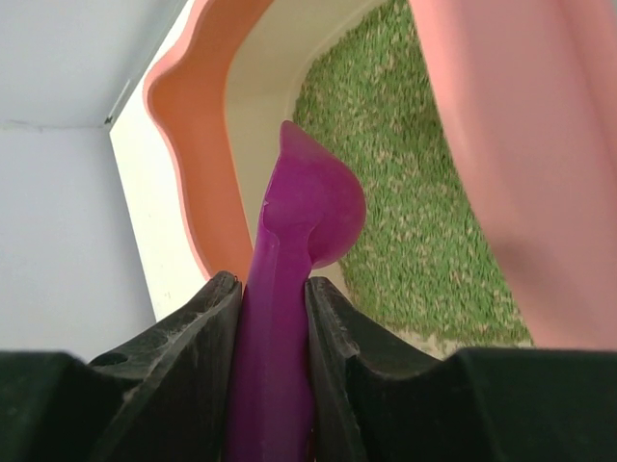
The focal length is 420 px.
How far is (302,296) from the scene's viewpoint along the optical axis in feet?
0.46

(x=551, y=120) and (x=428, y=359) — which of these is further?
(x=551, y=120)

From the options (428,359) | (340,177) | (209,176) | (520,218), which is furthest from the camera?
(209,176)

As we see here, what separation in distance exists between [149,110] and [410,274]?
232 millimetres

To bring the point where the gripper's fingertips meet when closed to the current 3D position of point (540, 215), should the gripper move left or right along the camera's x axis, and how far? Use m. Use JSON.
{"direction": "right", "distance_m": 0.089}

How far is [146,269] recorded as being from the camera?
85.6cm

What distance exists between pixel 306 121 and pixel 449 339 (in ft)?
0.73

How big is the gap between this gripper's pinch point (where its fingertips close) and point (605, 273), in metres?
0.12

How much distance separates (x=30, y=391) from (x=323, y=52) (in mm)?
368

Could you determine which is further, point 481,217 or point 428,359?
point 481,217

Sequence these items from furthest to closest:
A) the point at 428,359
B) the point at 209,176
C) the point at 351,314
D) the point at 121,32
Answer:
1. the point at 121,32
2. the point at 209,176
3. the point at 351,314
4. the point at 428,359

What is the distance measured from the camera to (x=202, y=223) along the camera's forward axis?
321 millimetres

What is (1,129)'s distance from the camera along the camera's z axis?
2.614ft

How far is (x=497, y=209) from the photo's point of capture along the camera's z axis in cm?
13.9

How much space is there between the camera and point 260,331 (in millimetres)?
127

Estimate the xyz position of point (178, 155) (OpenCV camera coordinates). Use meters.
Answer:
(-0.099, -0.057, 0.309)

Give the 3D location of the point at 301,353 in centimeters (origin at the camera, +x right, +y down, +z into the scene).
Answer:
(-0.2, 3.7, 12.4)

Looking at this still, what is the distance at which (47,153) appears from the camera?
0.85 meters

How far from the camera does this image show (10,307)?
29.68 inches

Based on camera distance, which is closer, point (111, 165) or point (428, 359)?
point (428, 359)

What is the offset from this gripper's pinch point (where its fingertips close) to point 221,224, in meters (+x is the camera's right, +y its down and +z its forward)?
(-0.059, -0.023, 0.190)

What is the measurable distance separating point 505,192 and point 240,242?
24.8 cm

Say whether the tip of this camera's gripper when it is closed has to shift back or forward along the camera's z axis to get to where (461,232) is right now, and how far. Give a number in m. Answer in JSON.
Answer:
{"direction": "forward", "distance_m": 0.148}

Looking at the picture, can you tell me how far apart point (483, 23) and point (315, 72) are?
0.25 m

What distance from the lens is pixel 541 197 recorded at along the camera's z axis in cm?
14.2

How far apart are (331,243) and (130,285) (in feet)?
2.75

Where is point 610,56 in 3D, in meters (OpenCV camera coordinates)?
(0.107, -0.062, 0.154)
